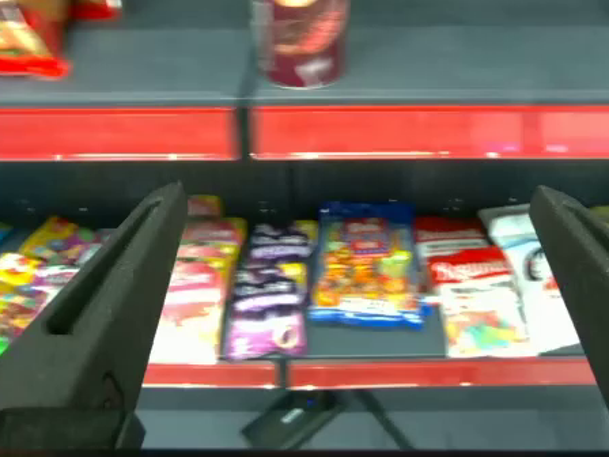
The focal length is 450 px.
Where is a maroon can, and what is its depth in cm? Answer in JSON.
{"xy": [297, 22], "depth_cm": 31.1}
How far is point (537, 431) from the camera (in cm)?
94.7
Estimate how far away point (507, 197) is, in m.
0.807
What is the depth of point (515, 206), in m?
0.792
